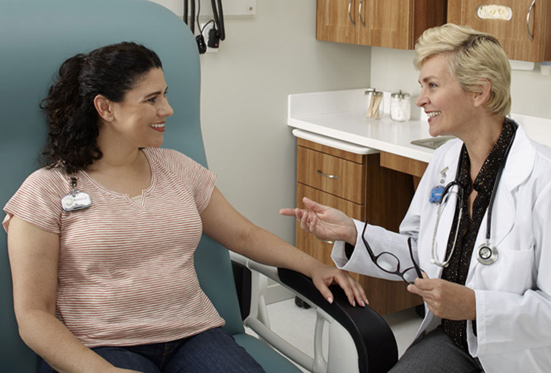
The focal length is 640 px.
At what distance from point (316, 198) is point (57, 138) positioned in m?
1.58

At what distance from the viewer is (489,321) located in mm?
1323

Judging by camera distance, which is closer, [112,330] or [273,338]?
[112,330]

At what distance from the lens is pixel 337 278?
144cm

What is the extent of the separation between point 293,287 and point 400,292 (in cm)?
141

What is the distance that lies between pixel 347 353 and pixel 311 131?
64.4 inches

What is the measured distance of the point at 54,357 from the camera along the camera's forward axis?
123 cm

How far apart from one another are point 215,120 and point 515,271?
65.2 inches

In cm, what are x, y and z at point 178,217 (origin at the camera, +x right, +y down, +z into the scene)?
(-22, 7, 146)

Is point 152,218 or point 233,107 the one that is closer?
point 152,218

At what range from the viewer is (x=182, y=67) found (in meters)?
1.62

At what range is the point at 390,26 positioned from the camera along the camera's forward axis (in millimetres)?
2586

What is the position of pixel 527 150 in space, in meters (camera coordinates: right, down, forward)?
(0.57, -0.08, 1.44)

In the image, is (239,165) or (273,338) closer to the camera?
(273,338)

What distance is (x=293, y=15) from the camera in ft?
9.38

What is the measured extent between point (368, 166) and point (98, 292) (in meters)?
1.44

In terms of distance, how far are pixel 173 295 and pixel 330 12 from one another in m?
1.81

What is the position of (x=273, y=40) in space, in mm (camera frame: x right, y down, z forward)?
(-8, -642, 2824)

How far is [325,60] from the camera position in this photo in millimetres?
3008

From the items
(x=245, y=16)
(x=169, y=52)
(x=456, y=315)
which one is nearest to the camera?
(x=456, y=315)

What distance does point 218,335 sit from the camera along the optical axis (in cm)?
146

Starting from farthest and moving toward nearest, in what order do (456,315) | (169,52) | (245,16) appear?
1. (245,16)
2. (169,52)
3. (456,315)

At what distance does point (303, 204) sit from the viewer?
2889mm
